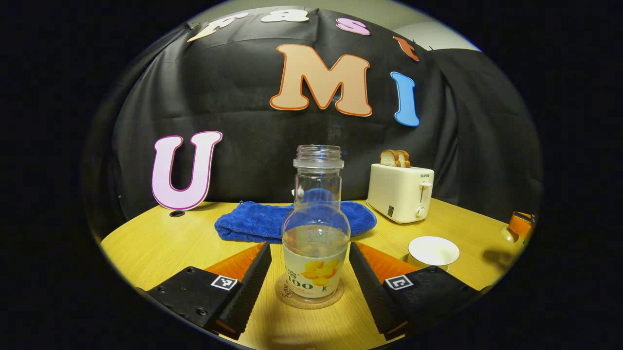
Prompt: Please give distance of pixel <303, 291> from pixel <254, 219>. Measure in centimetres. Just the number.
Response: 21.5

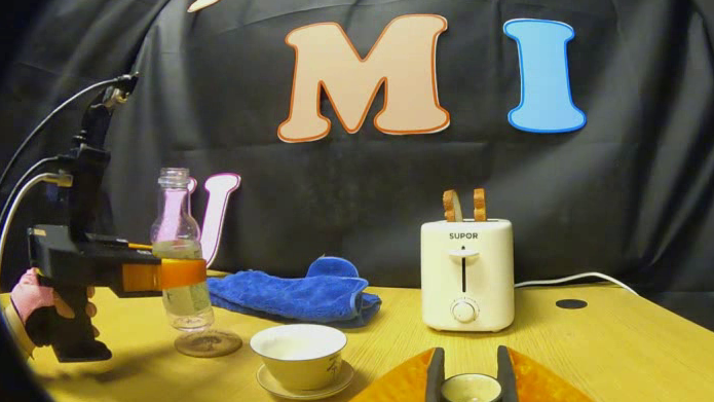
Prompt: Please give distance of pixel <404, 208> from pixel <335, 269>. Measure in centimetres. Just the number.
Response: 21.5

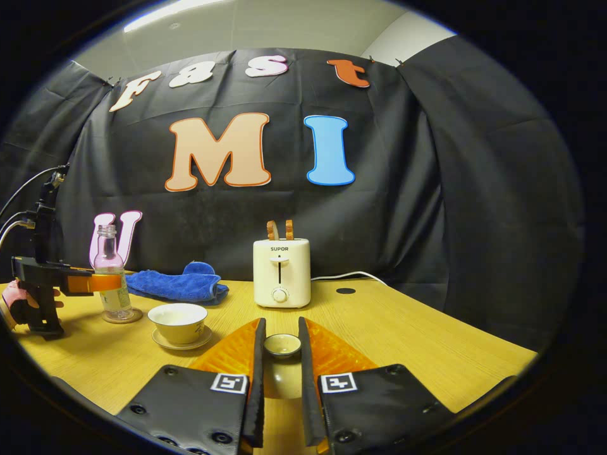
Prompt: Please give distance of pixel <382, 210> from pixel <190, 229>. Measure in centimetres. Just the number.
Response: 69.3

